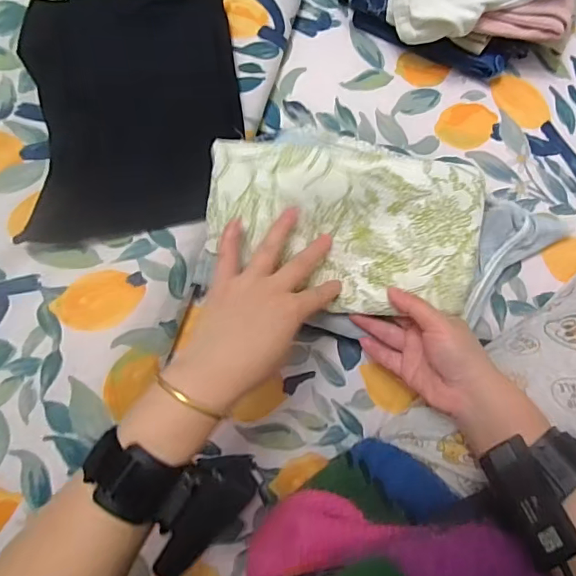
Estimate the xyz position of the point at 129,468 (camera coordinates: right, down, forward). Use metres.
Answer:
(-0.087, 0.101, 0.334)

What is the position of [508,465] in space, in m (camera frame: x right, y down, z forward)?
(0.141, 0.109, 0.305)

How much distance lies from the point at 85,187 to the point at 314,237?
22.0 cm

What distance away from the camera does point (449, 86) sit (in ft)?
1.542

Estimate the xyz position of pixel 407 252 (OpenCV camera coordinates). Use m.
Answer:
(0.109, -0.033, 0.418)

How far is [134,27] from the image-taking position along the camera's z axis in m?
0.439

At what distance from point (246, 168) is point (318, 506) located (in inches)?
11.20

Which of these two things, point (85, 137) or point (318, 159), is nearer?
point (318, 159)

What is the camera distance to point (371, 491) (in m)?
0.437

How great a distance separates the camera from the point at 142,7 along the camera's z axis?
43.4 centimetres

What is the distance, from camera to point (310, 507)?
0.431 metres

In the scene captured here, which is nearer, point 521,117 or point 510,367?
point 510,367

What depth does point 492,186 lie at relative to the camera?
18.37 inches

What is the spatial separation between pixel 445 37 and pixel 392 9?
6.2 centimetres

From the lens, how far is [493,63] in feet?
1.428

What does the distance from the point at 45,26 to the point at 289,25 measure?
0.227m

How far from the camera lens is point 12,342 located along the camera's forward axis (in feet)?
1.609

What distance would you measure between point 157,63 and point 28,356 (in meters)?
0.284

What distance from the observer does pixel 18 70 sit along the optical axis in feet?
1.600

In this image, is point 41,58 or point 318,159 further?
point 41,58

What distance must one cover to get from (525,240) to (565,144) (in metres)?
0.120
